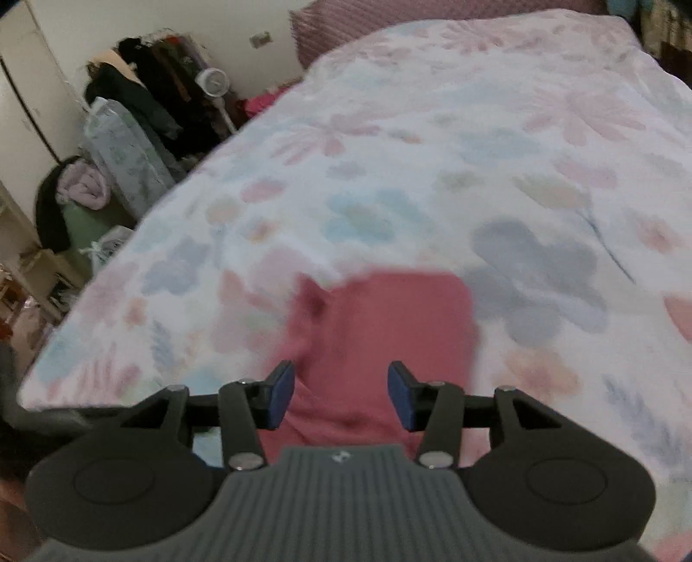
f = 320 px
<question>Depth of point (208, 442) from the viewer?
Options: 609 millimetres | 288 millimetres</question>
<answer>288 millimetres</answer>
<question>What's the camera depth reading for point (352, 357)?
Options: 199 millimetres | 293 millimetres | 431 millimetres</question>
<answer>293 millimetres</answer>
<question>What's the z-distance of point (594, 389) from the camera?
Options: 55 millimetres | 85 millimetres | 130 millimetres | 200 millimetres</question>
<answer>200 millimetres</answer>
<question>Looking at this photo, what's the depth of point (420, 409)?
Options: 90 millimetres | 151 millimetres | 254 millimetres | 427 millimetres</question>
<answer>90 millimetres</answer>
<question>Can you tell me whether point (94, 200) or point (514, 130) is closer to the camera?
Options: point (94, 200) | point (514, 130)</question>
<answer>point (514, 130)</answer>
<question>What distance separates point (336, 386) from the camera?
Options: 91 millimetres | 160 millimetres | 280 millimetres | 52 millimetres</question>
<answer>280 millimetres</answer>
